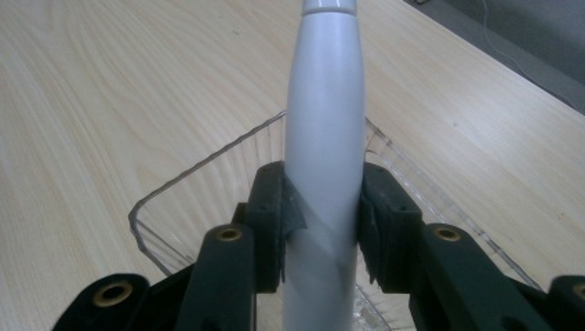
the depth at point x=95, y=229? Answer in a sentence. It's 205 millimetres away.
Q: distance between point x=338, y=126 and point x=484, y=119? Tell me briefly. Best guess: 255 millimetres.
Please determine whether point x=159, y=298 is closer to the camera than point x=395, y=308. yes
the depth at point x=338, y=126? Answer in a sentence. The camera is 85 millimetres from point x=338, y=126.
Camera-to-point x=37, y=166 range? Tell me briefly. 227 millimetres from the camera.
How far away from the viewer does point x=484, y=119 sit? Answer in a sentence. I'd estimate 276 millimetres.
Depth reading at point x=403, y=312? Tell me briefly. 186 millimetres.
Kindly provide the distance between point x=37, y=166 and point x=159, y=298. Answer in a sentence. That's roughly 235 millimetres.
